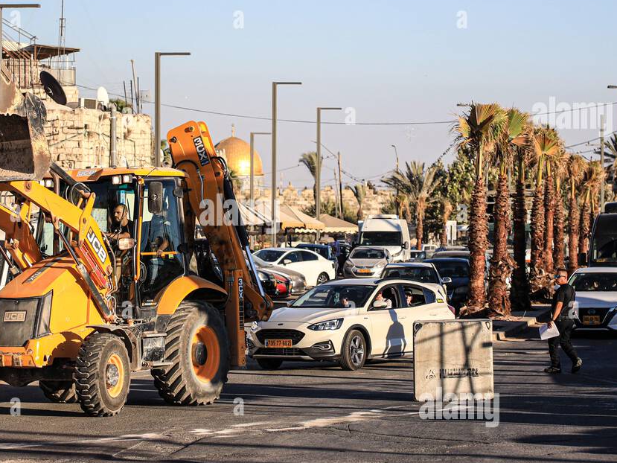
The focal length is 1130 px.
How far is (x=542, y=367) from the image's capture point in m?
20.8

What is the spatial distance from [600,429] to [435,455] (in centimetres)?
265

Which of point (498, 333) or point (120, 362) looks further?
point (498, 333)

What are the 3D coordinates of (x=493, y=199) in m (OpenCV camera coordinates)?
(5.58, -0.98, 34.80)

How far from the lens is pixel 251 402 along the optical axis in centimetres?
1563

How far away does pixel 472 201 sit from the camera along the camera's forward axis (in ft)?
105

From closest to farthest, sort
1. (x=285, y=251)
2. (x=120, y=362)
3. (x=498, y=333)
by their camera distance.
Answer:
(x=120, y=362) → (x=498, y=333) → (x=285, y=251)

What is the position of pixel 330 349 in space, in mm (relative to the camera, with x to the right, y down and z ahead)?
(389, 2062, 19859)

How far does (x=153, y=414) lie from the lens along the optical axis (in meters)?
14.1

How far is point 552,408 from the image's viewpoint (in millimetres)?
14778

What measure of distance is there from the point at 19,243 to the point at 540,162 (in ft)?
106

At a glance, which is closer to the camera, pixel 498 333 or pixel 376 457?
pixel 376 457

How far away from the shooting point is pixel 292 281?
41.2m

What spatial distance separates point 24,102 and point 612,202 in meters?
40.3

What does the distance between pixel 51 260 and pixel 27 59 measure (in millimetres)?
41697

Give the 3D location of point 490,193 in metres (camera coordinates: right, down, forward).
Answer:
(5.55, -1.15, 35.20)

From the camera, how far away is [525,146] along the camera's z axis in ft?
126

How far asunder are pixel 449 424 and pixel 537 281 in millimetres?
30042

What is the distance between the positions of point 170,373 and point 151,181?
2453 mm

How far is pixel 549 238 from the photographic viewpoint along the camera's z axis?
45.7 metres

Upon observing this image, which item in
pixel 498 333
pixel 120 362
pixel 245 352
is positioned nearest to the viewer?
pixel 120 362

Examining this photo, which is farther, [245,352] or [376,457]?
[245,352]

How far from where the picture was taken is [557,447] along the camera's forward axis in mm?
11618
